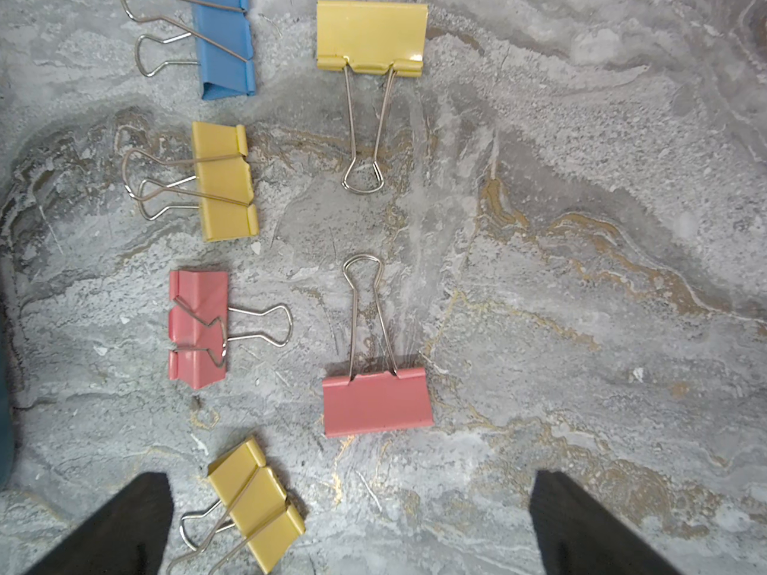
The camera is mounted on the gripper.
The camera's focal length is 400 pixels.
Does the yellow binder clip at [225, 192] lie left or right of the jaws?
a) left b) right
a) left
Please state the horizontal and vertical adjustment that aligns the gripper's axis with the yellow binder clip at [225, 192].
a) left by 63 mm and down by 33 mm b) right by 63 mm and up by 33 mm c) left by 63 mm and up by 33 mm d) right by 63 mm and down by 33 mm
c) left by 63 mm and up by 33 mm
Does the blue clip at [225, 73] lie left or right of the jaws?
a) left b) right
a) left
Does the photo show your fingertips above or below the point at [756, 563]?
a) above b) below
a) above
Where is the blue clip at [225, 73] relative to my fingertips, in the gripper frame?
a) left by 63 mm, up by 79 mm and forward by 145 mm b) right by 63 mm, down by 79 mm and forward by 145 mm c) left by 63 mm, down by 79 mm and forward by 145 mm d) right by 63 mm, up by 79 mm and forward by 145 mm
a) left by 63 mm, up by 79 mm and forward by 145 mm
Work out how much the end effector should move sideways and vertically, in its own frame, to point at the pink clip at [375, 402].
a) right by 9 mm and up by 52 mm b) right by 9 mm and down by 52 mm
b) right by 9 mm and down by 52 mm
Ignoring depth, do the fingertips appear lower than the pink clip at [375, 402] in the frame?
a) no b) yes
b) yes
